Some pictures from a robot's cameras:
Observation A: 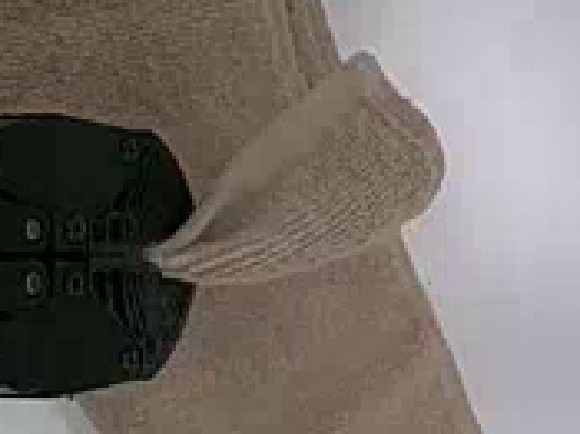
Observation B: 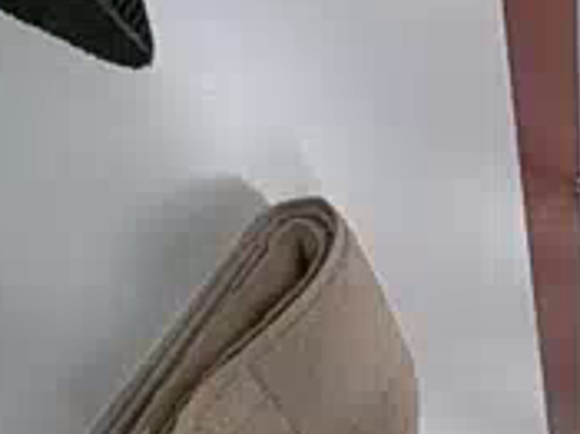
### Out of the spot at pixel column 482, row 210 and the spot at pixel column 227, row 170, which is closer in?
spot at pixel column 227, row 170

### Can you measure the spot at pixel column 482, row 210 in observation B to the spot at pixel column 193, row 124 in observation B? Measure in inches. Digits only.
12.6

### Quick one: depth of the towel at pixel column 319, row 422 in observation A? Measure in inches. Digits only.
14.4

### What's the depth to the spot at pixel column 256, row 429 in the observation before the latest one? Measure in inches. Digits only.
13.8

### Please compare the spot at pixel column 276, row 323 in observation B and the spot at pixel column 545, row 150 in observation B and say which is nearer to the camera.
spot at pixel column 276, row 323 in observation B

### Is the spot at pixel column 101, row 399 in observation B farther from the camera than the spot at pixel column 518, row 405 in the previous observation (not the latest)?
No.

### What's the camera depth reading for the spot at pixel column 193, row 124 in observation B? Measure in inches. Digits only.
12.1

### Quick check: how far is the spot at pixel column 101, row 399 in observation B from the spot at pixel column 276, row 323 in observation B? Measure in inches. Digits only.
3.0

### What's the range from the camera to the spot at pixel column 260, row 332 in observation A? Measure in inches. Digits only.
13.3

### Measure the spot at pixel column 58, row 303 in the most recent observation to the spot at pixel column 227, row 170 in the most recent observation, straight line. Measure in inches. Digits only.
3.6

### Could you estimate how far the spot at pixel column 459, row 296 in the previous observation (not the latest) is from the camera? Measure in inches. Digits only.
15.7

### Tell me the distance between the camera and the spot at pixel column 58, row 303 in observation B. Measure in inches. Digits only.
10.9

